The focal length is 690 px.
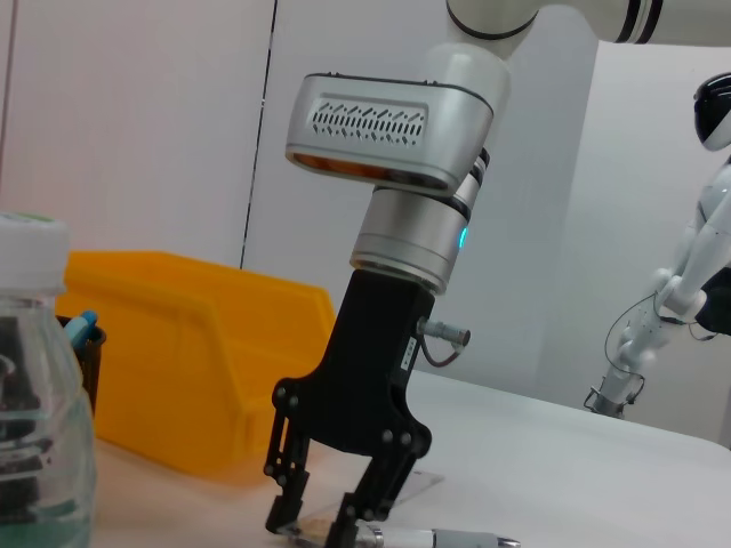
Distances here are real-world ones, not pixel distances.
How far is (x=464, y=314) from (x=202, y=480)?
18.11 inches

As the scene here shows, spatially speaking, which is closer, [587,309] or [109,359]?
[109,359]

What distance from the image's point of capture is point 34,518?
173 millimetres

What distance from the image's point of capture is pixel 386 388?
1.112ft

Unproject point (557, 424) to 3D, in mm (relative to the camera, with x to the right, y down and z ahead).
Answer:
(198, 146, 694)

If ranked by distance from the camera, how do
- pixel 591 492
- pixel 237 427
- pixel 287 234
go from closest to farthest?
pixel 237 427 → pixel 591 492 → pixel 287 234

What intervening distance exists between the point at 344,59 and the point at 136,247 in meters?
0.36

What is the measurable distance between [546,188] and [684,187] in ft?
6.36

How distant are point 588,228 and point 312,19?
1968 millimetres

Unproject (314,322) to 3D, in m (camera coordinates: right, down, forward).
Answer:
(-0.034, 0.035, 0.537)

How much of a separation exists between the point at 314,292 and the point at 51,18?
0.30m

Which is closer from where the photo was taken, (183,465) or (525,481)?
(183,465)

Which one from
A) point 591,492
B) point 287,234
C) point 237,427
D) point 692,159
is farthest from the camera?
point 692,159

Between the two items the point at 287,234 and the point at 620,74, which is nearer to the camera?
the point at 287,234

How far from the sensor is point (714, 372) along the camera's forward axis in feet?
7.50

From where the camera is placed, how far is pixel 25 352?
0.18 meters

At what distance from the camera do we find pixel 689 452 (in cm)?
66.8

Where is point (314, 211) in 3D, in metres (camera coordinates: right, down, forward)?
(-0.056, -0.084, 0.895)

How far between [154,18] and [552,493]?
55.8 centimetres

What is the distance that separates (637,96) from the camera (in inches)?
98.80

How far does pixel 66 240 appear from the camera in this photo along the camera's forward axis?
0.19 m

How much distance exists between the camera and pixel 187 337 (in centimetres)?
43.4

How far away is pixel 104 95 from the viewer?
634 millimetres
